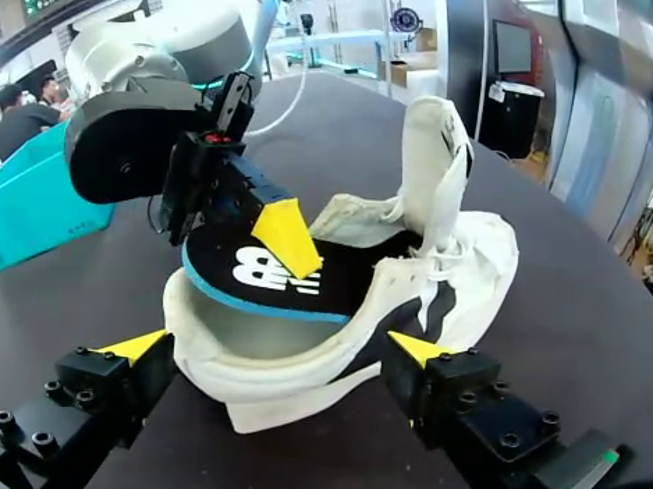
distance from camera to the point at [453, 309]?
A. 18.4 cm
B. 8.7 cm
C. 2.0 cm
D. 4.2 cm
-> A. 18.4 cm
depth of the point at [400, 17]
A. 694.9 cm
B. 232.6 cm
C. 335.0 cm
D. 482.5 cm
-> B. 232.6 cm
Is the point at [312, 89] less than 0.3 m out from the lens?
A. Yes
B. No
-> B. No
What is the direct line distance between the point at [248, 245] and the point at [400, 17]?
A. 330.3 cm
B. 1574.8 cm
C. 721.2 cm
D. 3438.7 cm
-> A. 330.3 cm
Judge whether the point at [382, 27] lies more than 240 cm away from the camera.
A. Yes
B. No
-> A. Yes
